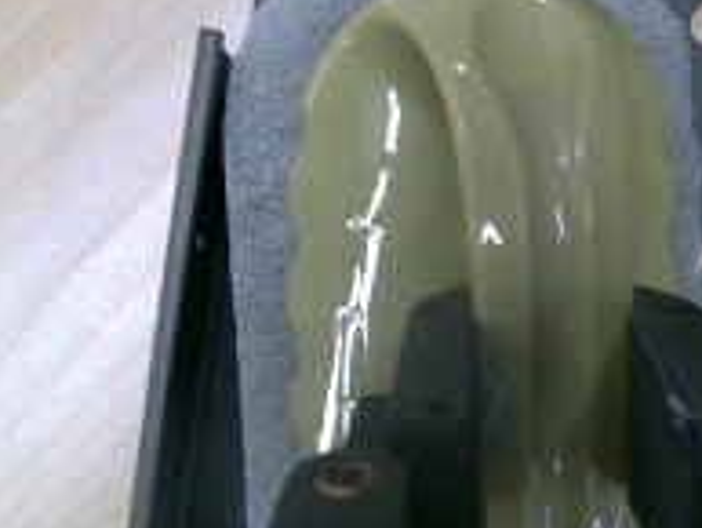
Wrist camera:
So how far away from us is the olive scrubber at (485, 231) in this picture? I'd say 95 millimetres.
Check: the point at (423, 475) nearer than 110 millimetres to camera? yes
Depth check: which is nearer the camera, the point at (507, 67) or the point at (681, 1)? It's the point at (507, 67).
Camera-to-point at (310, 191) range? Close to 113 millimetres.
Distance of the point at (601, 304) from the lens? Looks like 95 millimetres.
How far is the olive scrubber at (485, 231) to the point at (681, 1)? Estimated: 98 millimetres.
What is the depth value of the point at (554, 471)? Around 95 millimetres.
